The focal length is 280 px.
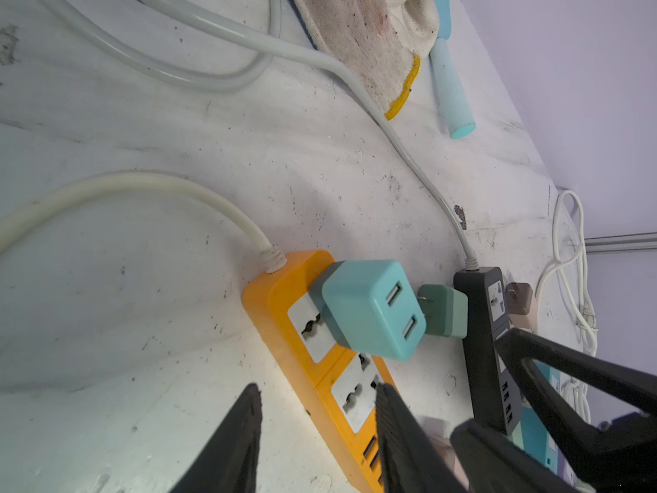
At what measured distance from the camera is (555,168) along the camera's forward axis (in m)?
0.604

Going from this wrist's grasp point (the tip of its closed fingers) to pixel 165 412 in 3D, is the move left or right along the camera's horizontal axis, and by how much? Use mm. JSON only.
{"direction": "left", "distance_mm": 75}

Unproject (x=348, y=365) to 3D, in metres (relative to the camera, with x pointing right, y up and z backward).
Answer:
(0.011, -0.065, -0.164)

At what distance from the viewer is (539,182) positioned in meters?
0.533

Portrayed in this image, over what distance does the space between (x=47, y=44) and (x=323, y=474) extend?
0.258m

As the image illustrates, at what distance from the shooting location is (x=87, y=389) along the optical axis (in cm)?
11.4

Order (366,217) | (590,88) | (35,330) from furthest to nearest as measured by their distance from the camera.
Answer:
1. (590,88)
2. (366,217)
3. (35,330)

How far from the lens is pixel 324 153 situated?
205 millimetres

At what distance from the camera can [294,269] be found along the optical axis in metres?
0.146

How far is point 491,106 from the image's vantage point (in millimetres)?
417

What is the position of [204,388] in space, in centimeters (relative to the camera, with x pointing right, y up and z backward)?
(-6.4, -6.8, -14.2)

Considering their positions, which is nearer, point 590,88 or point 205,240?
point 205,240

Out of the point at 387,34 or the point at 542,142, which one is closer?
the point at 387,34

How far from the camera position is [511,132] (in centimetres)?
46.2

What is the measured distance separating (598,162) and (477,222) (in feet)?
1.411

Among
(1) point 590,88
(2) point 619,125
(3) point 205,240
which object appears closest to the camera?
(3) point 205,240

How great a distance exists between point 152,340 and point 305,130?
151 mm

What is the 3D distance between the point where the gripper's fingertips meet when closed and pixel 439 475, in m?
0.043

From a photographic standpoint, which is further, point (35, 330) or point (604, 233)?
point (604, 233)

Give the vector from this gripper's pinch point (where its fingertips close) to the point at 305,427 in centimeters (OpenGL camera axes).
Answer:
(-1.2, -5.8, -8.3)

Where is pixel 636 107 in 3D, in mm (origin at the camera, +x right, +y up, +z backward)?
(501, 212, -456)

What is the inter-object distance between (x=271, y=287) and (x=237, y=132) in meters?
0.090

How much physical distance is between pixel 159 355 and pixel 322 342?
0.080 metres

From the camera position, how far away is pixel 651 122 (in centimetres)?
47.2

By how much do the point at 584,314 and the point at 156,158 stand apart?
0.826 meters

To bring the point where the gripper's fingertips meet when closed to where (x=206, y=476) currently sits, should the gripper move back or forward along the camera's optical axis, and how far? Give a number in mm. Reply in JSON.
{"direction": "back", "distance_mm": 35}

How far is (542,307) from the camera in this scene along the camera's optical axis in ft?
1.597
